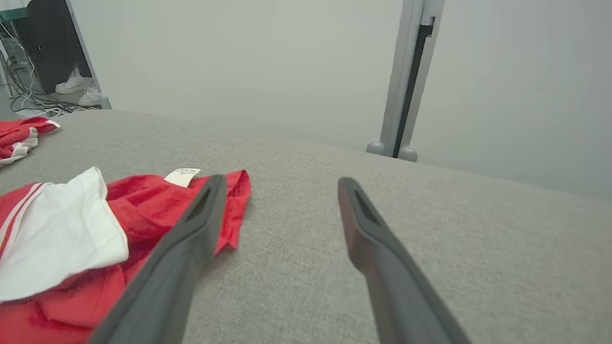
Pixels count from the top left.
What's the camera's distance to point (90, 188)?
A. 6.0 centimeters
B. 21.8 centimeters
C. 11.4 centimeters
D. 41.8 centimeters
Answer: B. 21.8 centimeters
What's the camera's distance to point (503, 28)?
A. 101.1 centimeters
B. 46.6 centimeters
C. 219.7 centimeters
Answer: B. 46.6 centimeters
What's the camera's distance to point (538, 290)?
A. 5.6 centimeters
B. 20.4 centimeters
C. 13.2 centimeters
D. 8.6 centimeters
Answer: B. 20.4 centimeters
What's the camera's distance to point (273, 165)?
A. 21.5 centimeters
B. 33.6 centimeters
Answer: B. 33.6 centimeters
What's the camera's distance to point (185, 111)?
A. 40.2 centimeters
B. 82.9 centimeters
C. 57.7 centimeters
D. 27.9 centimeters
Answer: B. 82.9 centimeters
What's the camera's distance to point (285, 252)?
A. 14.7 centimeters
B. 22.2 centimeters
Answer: B. 22.2 centimeters
